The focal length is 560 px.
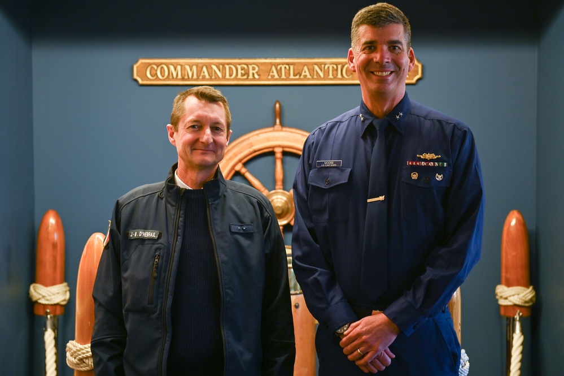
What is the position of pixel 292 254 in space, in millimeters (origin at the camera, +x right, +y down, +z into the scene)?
(34, 207, 1755)

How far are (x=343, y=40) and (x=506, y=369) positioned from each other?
2037 millimetres

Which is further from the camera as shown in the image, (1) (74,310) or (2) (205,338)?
(1) (74,310)

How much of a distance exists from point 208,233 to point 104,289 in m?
0.36

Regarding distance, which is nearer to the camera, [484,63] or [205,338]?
[205,338]

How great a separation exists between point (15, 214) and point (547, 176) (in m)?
2.84

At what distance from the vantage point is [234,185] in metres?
1.82

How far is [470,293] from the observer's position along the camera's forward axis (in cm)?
318

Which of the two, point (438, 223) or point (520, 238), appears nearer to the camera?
point (438, 223)

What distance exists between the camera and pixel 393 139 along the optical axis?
1.69 m

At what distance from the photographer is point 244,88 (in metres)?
3.21

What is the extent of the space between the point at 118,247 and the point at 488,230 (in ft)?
7.27

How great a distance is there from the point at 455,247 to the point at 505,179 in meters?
1.81

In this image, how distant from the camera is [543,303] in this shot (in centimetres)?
297

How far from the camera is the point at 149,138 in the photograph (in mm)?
3225

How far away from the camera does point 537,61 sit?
10.4 feet

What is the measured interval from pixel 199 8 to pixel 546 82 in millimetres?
1965

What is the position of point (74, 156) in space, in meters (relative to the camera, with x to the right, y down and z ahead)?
(-1.20, -0.18, 3.22)

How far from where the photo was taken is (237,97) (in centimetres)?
322

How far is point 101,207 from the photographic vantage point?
3.24 meters

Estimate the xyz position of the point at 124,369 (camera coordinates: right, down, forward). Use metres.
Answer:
(-0.47, 0.54, 1.66)
